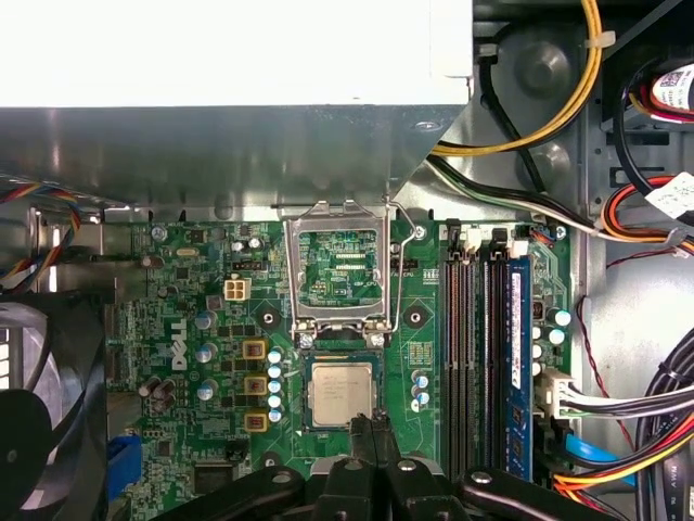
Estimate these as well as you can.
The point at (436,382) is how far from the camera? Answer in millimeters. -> 222 millimeters
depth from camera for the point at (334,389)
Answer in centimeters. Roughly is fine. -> 22 centimeters
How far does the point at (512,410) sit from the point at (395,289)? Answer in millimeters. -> 82 millimeters
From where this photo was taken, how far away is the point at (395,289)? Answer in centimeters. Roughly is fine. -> 22 centimeters
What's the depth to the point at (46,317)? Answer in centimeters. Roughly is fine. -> 15 centimeters
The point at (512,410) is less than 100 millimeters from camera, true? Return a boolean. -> false
